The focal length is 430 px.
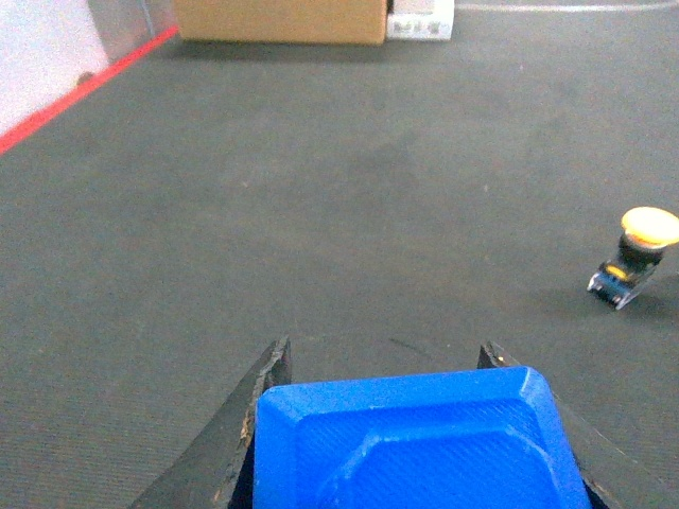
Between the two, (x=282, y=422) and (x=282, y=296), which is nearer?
(x=282, y=422)

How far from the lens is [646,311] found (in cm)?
34.8

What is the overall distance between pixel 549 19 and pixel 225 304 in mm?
1097

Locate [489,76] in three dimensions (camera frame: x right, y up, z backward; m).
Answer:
(0.256, 0.339, -0.767)

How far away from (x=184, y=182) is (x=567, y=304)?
438 millimetres

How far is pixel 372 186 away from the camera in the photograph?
504mm

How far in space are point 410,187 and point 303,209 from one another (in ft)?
0.417

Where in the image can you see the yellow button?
[636,253]

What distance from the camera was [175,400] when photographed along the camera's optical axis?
30.2 cm

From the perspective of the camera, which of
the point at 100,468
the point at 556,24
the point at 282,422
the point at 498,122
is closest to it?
the point at 282,422

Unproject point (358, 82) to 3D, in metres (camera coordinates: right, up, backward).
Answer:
(0.019, 0.323, -0.757)

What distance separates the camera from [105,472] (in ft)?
0.875

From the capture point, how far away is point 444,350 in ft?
1.075

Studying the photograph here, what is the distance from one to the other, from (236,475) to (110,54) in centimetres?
104.8

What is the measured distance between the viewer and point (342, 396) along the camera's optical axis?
0.064 m

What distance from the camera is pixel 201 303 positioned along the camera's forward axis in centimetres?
37.1

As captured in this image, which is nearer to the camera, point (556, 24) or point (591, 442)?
point (591, 442)

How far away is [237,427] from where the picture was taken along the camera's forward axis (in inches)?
2.72
